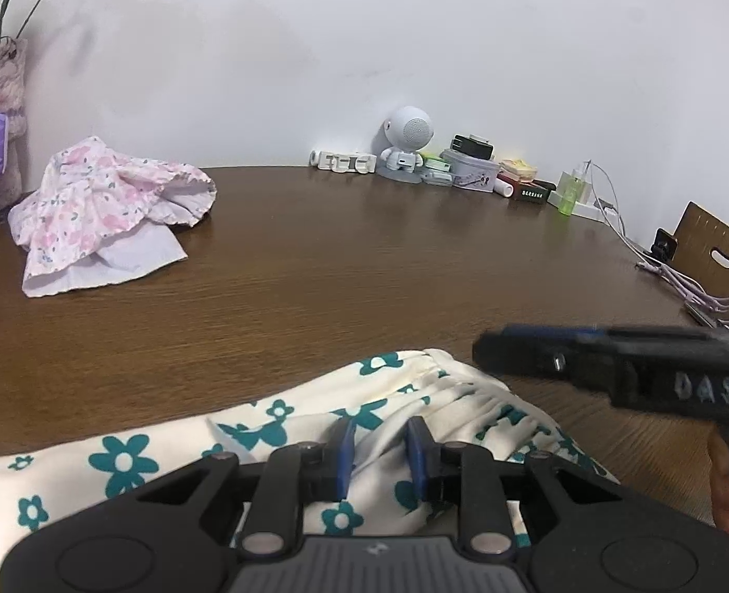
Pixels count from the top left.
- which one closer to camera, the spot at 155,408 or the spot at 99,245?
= spot at 155,408
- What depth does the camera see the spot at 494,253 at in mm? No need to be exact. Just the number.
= 437
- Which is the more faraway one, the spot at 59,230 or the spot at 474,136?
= spot at 474,136
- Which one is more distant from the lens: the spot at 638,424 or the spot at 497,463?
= spot at 638,424
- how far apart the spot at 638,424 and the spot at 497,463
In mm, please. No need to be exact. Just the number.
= 207
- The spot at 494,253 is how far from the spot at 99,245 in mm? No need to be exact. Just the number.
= 407
